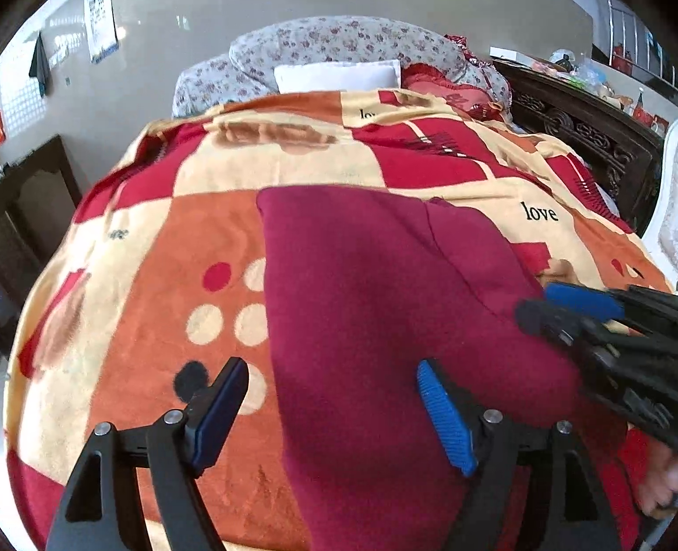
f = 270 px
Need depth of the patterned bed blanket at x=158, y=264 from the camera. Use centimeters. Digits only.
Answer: 22
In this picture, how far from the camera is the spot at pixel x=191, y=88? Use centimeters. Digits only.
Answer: 67
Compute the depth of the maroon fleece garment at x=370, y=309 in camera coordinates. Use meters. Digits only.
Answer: 0.13
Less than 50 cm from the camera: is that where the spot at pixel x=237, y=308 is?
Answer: yep
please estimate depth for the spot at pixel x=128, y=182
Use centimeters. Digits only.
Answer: 31
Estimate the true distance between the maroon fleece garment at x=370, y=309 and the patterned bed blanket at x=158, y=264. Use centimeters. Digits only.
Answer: 21
